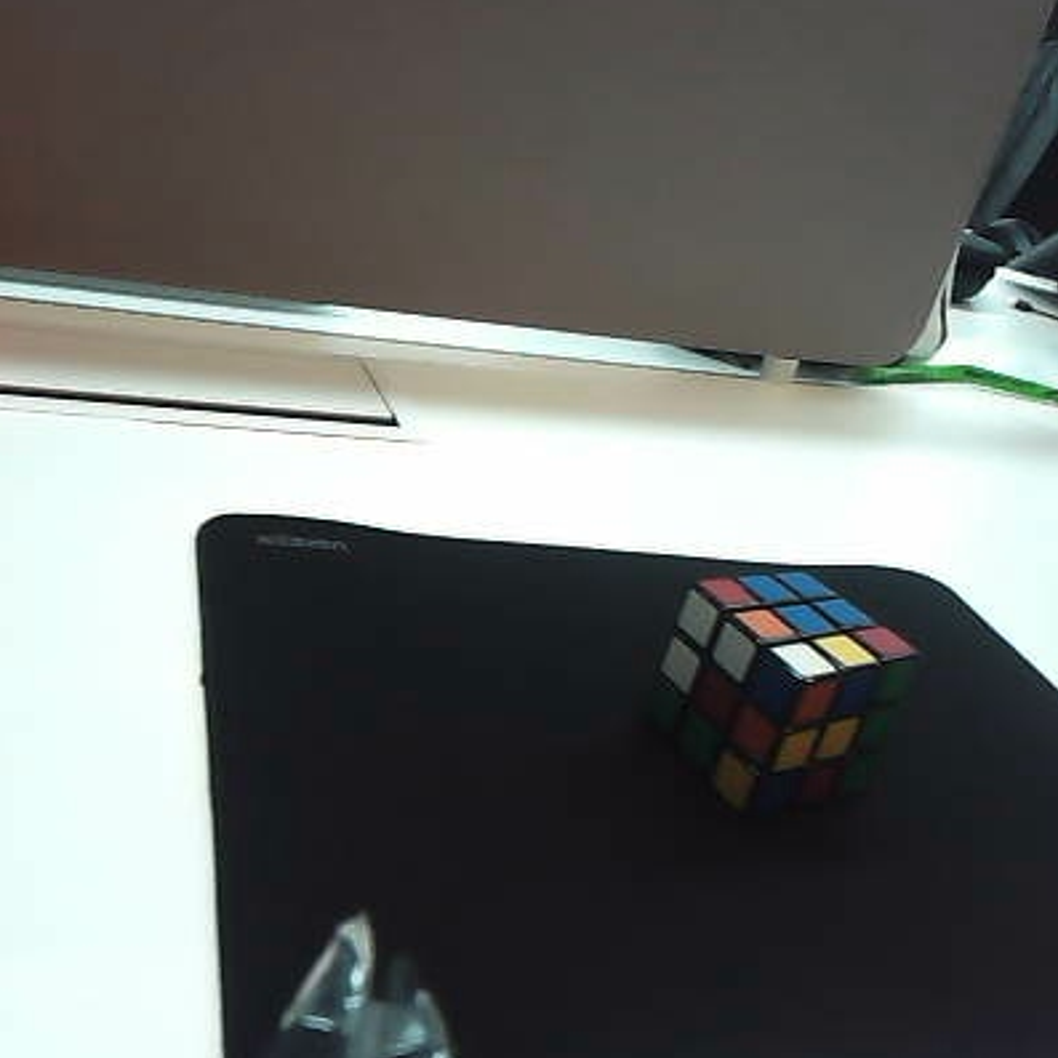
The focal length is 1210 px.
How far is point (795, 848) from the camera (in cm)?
38.4
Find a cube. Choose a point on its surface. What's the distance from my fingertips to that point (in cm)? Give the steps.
Where the fingertips would meet: at (365, 1007), depth ≈ 9.5 cm
Cube: at (784, 686), depth ≈ 37.9 cm
Forward = object depth - fingertip depth = 37.9 - 9.5 = 28.4 cm
Right of the fingertips ≈ 10.3 cm
Down from the fingertips ≈ 1.3 cm
Straight-line distance = sqrt(forward^2 + right^2 + down^2) = sqrt(28.4^2 + 10.3^2 + 1.3^2) = 30.2 cm
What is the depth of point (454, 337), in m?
0.780
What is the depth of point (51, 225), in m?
0.657
